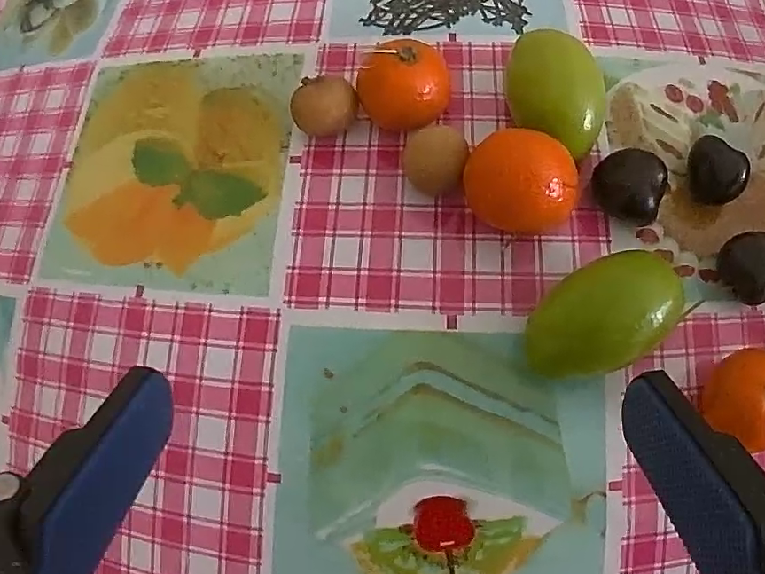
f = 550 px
Q1. If a vertical line swept across the image from right to left, which would it hit last: the green mango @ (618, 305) or the small brown fruit @ (436, 153)?
A1. The small brown fruit.

Q2. If I tell a helper to swap the small brown fruit @ (436, 153) with the green mango, in which direction would they carry the green mango across the image, right or left?
A2. Left.

Q3. To put the large orange @ (519, 176) at the image centre by sliding the object itself, should it move right or left?
A3. Left.

